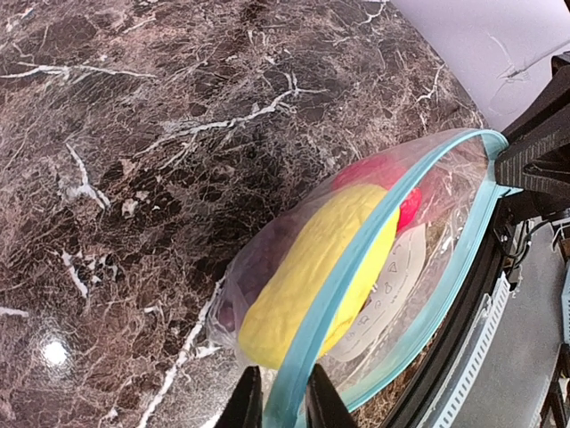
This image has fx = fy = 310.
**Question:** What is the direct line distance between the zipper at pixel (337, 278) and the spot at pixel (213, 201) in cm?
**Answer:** About 18.3 centimetres

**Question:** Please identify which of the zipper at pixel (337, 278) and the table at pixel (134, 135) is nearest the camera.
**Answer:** The zipper

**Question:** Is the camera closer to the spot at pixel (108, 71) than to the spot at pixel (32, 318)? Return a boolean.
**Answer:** False

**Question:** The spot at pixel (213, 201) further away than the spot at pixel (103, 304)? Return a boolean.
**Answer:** True

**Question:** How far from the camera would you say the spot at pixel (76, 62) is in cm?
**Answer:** About 23.0 centimetres

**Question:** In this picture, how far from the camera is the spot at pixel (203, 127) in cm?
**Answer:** About 26.8 centimetres

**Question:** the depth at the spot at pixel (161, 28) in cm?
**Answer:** About 27.5 centimetres

